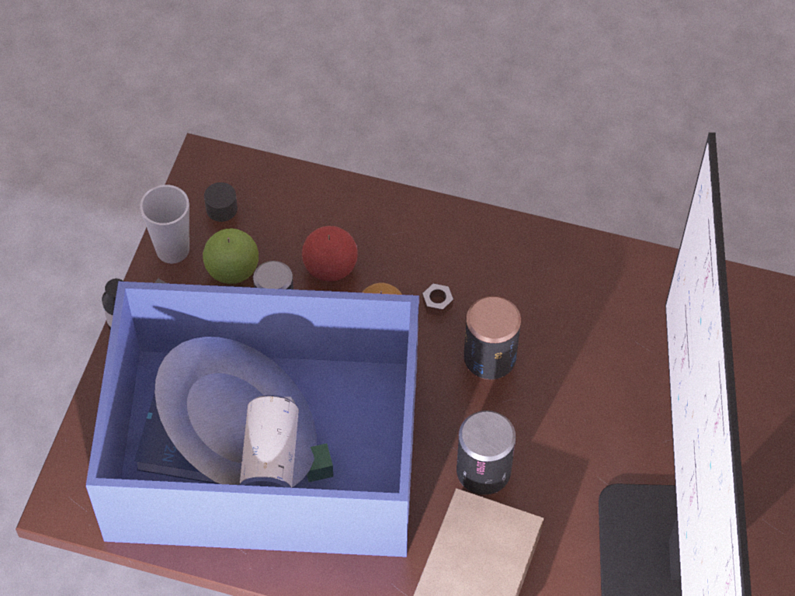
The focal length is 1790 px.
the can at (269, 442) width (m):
0.06
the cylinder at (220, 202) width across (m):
0.05
